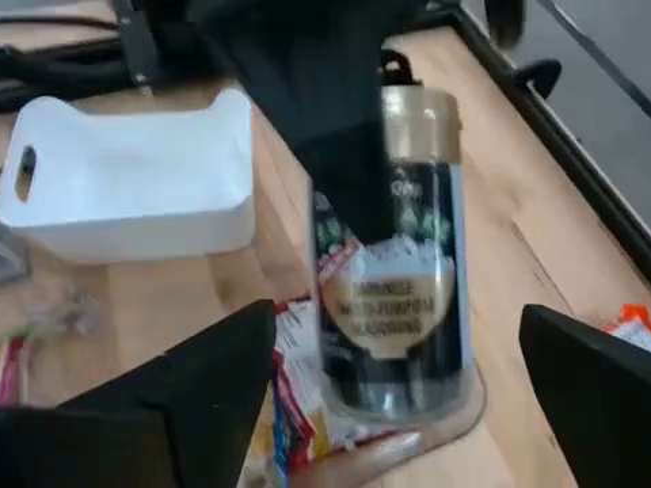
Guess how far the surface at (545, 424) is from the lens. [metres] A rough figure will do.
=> Approximately 0.35 m.
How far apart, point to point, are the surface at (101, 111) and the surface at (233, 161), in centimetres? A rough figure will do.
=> Approximately 20 cm.
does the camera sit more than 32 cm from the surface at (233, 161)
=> Yes.
